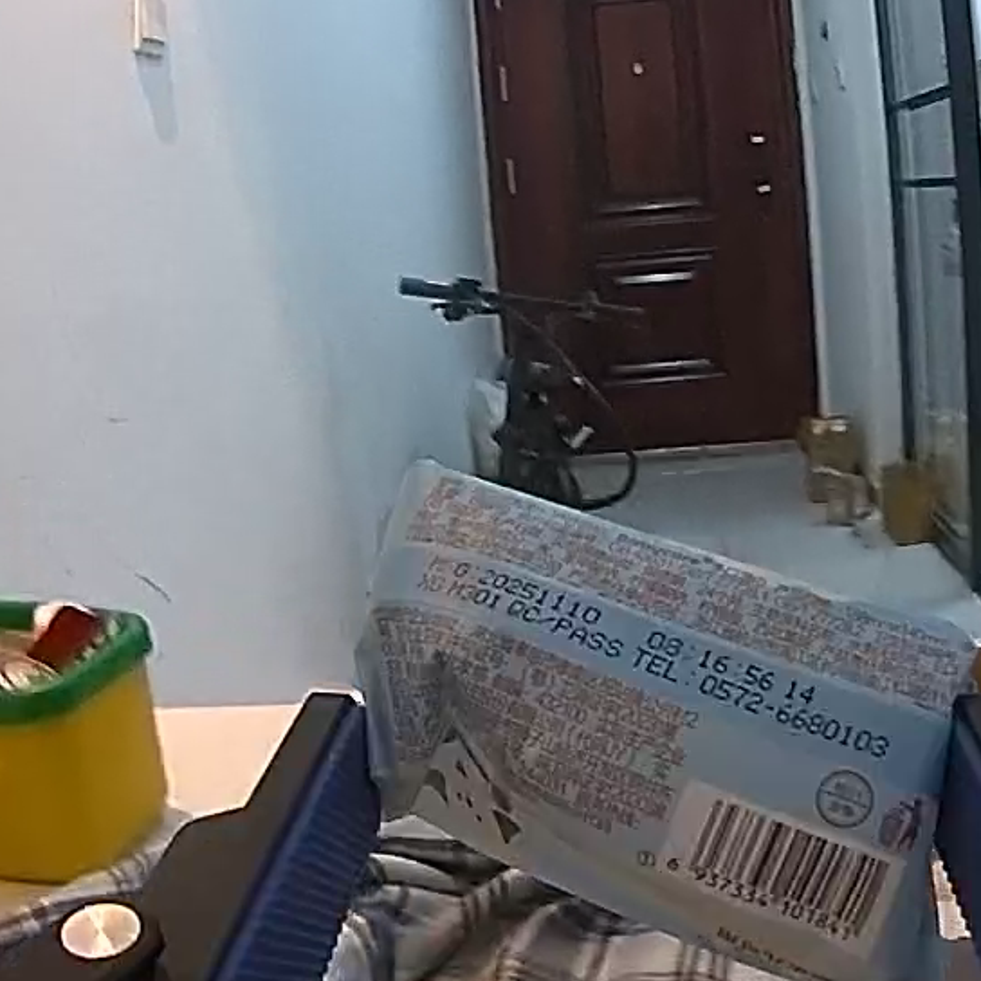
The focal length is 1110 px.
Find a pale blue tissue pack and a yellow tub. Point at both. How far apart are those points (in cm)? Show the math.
Pale blue tissue pack: pixel (655, 760), depth ≈ 10.7 cm
Yellow tub: pixel (6, 742), depth ≈ 35.0 cm
Gap across the image ≈ 25.5 cm
Depth gap = 35.0 − 10.7 = 24.3 cm
Straight-line distance = √(gap across the image² + depth gap²) = √(25.5² + 24.3²) = 35.2 cm
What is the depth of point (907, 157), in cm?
294.7
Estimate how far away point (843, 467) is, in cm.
351.0
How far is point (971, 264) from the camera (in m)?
2.530
